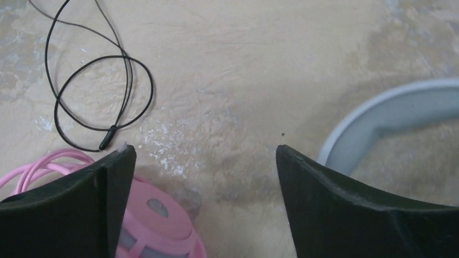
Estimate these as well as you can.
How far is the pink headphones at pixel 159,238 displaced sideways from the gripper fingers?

left 2.5 cm

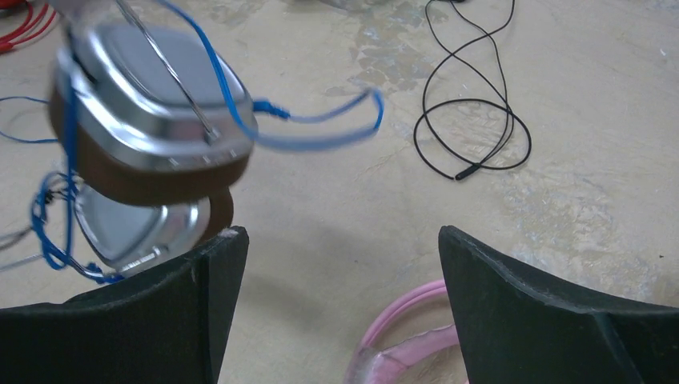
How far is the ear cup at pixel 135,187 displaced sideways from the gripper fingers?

left 8.2 cm

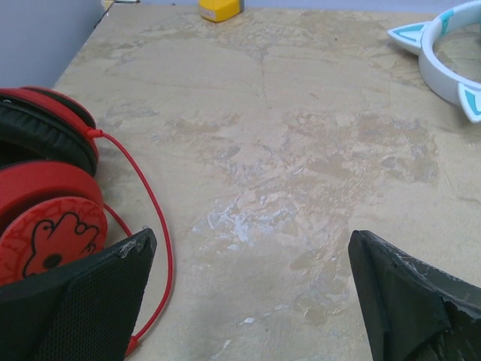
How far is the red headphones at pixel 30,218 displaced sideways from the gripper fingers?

left 12.0 cm

